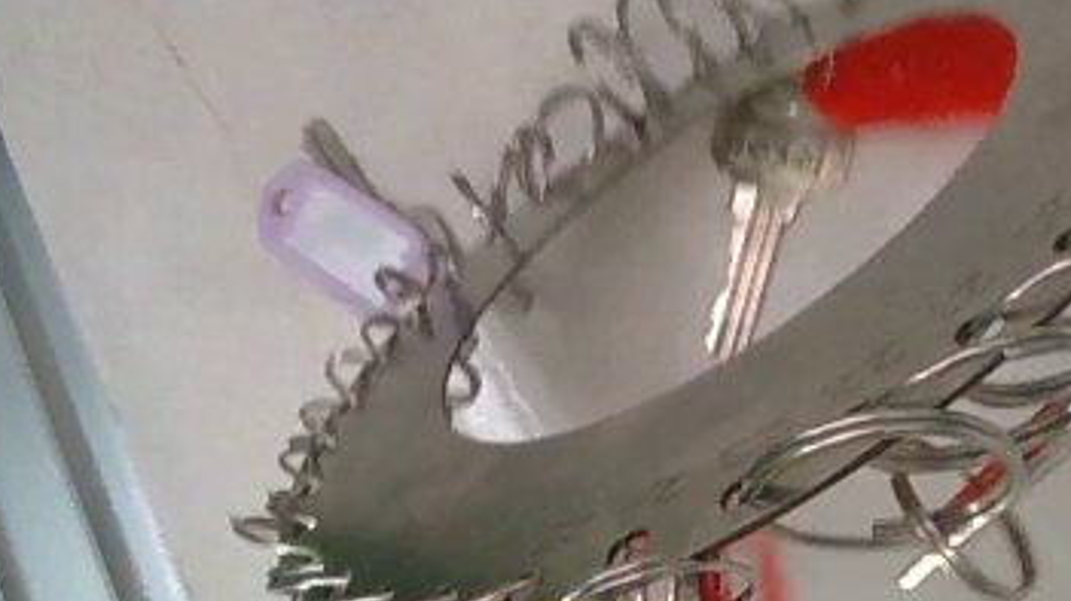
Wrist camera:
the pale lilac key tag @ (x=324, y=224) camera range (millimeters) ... 252
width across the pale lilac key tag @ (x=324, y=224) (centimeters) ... 2.0
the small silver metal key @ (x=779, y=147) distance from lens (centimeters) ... 21.4
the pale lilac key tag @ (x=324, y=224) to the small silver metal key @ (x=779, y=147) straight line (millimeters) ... 98
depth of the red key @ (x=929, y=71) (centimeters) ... 19.4
